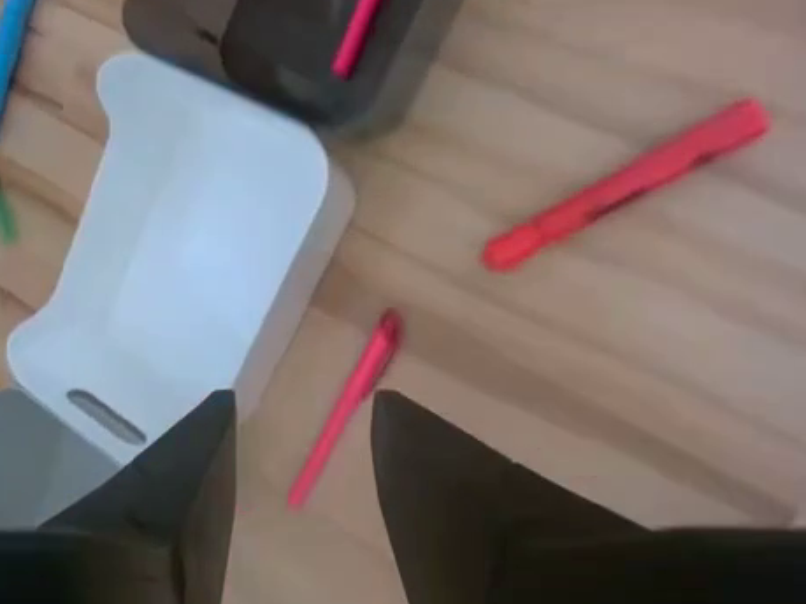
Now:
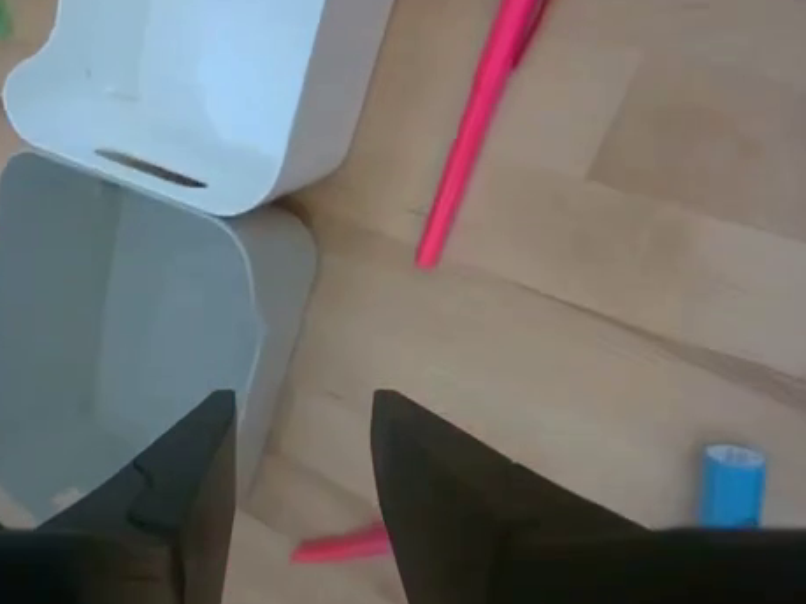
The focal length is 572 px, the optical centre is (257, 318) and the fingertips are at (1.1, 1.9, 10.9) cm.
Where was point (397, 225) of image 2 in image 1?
[278, 474]
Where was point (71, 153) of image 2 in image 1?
[50, 398]
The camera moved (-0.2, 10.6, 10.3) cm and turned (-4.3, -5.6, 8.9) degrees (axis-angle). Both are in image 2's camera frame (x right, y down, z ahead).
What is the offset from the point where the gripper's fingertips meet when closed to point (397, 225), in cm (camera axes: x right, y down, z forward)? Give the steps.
Match in image 1: (278, 474)
Lens distortion: small
Corrected for the turn = (278, 474) rotated by (4.3, 5.6, -8.9) degrees = (354, 421)
Shift in y = 421 − 225 = 196 px
Pixels from centre = 421 − 318 = 103 px
Depth = (focal length × move down − pixels from centre × move ahead) / shift = (572 × 10.6 − 103 × 10.3) / 196 = (6063.2 − 1060.9) / 196 = 5002.3 / 196 = 25.5 cm
Right of the camera = (x − centre x) × depth / focal length = (397 − 257) × 25.5 / 572 = 6.2 cm
Down from the camera = (y − centre y) × depth / focal length = (225 − 318) × 25.5 / 572 = -4.1 cm
From the fingertips = (right, down, depth) − fingertips = (6.2, -4.1, 25.5) − (1.1, 1.9, 10.9) = (5.1, -6.0, 14.6) cm
Between the fingers? no
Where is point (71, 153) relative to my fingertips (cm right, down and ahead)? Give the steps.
Match in image 1: (50, 398)
Lens distortion: small
Corrected for the turn = (50, 398) rotated by (4.3, 5.6, -8.9) degrees = (124, 379)
Shift in y = 379 − 153 = 226 px
Pixels from centre = 379 − 318 = 61 px
Depth = (focal length × move down − pixels from centre × move ahead) / shift = (572 × 10.6 − 61 × 10.3) / 226 = (6063.2 − 628.3) / 226 = 5434.9 / 226 = 24.0 cm
Right of the camera = (x − centre x) × depth / focal length = (71 − 257) × 24.0 / 572 = -7.8 cm
Down from the camera = (y − centre y) × depth / focal length = (153 − 318) × 24.0 / 572 = -6.9 cm
From the fingertips = (right, down, depth) − fingertips = (-7.8, -6.9, 24.0) − (1.1, 1.9, 10.9) = (-8.9, -8.8, 13.1) cm
Between the fingers? no
